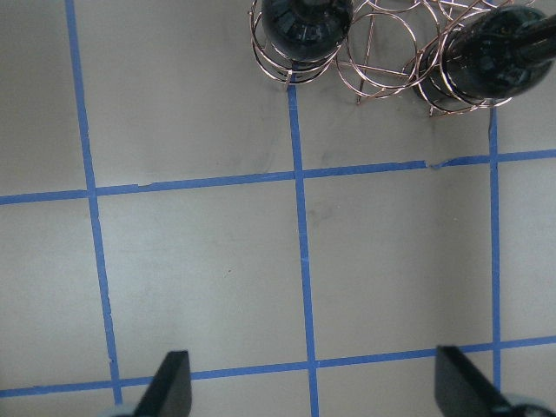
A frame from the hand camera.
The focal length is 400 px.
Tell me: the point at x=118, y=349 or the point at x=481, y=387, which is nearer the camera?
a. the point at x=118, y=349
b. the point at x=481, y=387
b.
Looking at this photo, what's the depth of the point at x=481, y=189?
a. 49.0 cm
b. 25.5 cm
a.
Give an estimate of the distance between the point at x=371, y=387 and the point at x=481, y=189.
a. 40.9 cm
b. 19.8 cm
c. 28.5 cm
c.
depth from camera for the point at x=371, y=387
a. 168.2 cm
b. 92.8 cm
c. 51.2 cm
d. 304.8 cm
c.
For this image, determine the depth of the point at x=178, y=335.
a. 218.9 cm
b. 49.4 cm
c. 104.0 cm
b.
